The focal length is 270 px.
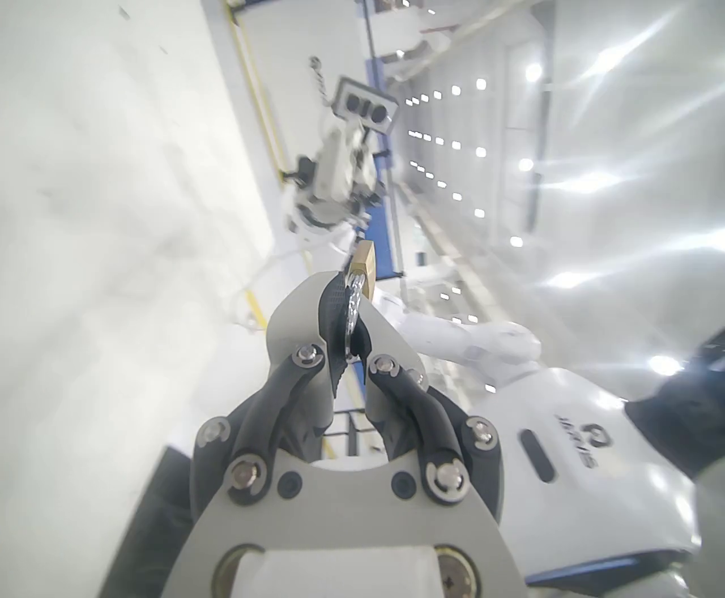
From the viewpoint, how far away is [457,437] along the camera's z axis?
0.074 metres

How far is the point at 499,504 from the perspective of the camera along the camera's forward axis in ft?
0.203

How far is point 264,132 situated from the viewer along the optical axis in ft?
8.847

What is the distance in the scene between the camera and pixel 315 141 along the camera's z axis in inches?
107.94

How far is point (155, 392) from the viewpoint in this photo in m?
0.264

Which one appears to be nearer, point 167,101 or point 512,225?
point 167,101

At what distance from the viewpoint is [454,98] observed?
17.406ft

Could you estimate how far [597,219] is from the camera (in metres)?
3.536

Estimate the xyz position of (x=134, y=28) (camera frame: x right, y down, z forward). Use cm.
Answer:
(-25.6, -31.7, 27.9)

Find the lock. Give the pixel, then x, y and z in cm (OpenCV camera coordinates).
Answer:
(363, 270), at (0.6, -1.4, 13.5)

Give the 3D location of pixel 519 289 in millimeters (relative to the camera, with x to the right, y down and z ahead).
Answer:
(3295, -181, 5259)

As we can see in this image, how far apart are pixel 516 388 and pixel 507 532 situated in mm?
202

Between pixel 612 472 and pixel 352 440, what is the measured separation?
2.304 m

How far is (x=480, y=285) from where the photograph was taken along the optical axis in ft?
19.827

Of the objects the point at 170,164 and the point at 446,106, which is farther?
the point at 446,106

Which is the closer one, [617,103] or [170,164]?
[170,164]

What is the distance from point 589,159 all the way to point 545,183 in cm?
72.3

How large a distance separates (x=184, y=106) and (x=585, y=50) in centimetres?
478.0
